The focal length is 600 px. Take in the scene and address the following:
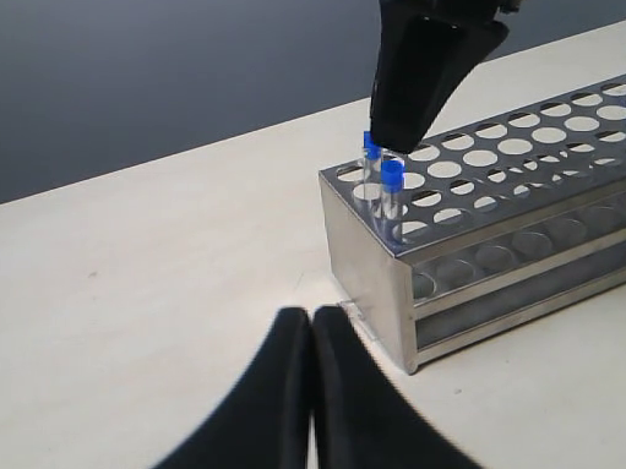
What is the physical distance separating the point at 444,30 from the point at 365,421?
0.23 metres

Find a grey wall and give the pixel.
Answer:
(98, 36)

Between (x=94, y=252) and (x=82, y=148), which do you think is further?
(x=82, y=148)

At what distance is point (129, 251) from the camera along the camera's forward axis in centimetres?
52.8

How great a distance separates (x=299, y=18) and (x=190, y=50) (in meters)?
0.19

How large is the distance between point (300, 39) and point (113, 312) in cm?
68.9

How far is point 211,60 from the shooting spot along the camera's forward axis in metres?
0.97

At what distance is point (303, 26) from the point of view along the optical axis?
3.290 feet

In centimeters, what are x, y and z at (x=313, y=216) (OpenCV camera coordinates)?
(0.0, -1.6, 53.2)

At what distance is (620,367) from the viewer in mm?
348

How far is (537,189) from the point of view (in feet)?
1.20

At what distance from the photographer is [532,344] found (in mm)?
371

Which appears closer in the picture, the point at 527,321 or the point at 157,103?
the point at 527,321

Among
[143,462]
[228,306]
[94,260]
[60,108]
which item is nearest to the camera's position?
[143,462]

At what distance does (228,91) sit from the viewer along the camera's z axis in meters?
1.00

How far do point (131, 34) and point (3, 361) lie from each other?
0.62 metres

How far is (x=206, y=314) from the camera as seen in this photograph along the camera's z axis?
17.44 inches

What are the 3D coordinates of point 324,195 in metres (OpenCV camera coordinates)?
(0.008, -0.027, 0.411)
